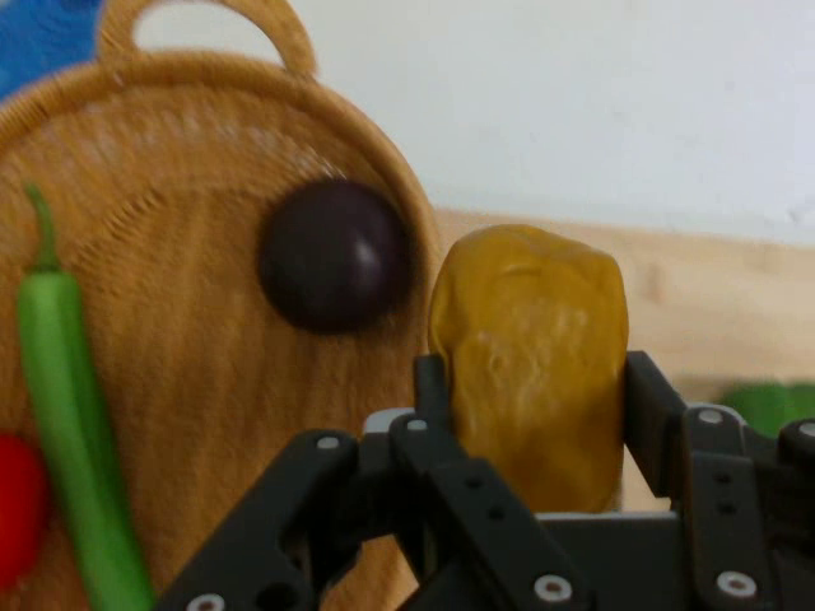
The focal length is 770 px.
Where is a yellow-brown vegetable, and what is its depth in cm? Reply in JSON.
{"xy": [530, 315], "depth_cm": 17.9}
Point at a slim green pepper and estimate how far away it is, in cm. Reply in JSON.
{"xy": [78, 442], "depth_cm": 38.7}
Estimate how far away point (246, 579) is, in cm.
10.2
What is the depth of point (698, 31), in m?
0.506
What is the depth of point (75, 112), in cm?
40.6
